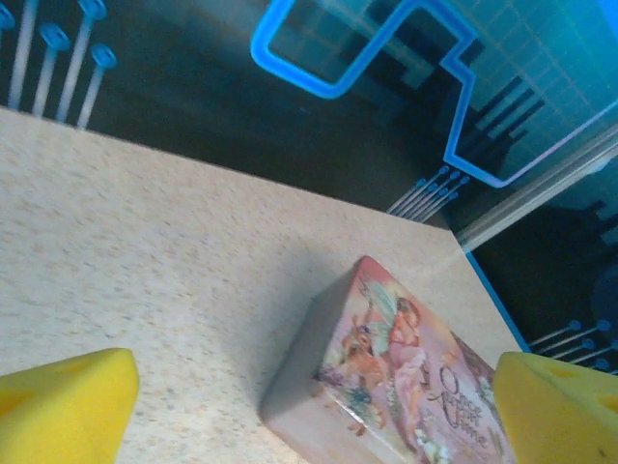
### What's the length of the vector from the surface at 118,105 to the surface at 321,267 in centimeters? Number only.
29.1

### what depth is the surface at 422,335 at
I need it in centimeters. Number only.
37.7

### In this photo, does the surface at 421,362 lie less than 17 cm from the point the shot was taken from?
No

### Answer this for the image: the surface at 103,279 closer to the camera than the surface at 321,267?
Yes

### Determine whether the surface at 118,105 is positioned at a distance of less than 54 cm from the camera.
Yes

